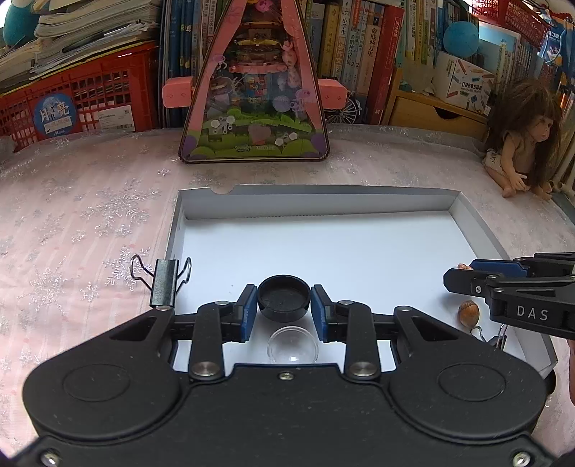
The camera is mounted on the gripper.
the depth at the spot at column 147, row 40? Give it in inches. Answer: 10.3 inches
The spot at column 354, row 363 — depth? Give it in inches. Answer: 2.5 inches
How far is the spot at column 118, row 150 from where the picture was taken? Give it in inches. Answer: 12.0 inches
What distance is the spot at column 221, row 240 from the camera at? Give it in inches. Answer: 8.6 inches
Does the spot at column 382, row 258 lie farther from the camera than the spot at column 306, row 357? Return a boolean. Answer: true
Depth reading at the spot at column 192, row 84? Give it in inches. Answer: 11.4 inches
